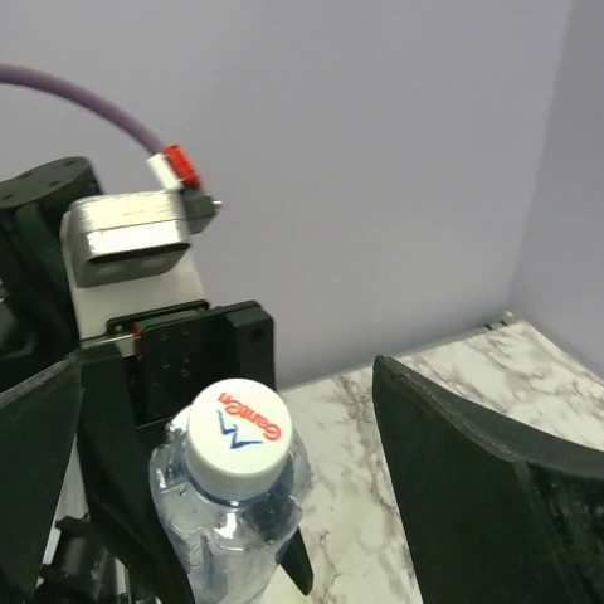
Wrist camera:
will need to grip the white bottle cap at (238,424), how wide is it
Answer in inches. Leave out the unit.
1.1
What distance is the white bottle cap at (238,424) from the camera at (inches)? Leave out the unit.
5.5
